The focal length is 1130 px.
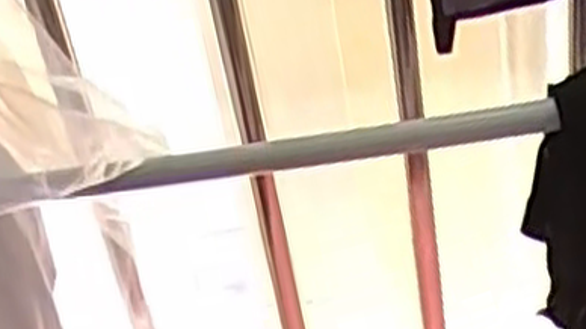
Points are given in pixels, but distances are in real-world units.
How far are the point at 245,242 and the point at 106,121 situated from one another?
17.2cm

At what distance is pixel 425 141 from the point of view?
0.578 meters

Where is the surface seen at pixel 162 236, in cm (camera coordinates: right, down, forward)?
(-8.5, 4.7, 75.4)

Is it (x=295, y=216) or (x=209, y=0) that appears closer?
(x=295, y=216)

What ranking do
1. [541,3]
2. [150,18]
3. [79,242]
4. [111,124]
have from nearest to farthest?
[111,124], [541,3], [79,242], [150,18]

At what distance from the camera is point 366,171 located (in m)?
0.708

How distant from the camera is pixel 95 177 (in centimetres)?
58.6

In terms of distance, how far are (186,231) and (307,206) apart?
0.263ft

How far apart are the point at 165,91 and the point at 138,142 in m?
0.455

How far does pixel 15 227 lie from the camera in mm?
660

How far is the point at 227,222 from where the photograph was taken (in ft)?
2.399

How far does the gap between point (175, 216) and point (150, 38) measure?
0.294m

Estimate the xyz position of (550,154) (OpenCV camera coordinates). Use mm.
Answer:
(134, -5, 578)

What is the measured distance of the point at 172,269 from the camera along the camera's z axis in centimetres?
79.4

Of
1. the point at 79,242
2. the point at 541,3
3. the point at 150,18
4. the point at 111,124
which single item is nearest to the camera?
the point at 111,124

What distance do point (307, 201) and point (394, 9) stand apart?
0.462 feet

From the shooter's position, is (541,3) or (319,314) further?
(319,314)

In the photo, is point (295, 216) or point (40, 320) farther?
point (295, 216)

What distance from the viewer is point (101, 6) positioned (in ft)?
3.142

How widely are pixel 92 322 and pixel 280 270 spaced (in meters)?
0.177

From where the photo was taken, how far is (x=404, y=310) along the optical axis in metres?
0.840

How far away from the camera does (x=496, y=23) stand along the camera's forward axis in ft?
2.309

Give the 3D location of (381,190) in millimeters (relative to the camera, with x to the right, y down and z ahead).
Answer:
(57, 17, 726)
